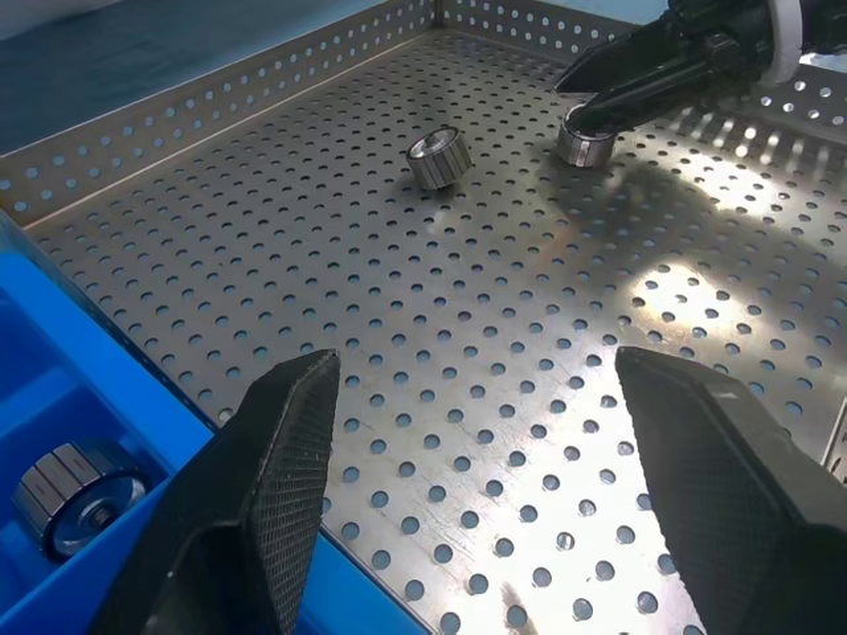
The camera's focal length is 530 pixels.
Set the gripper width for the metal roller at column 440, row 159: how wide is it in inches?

1.3

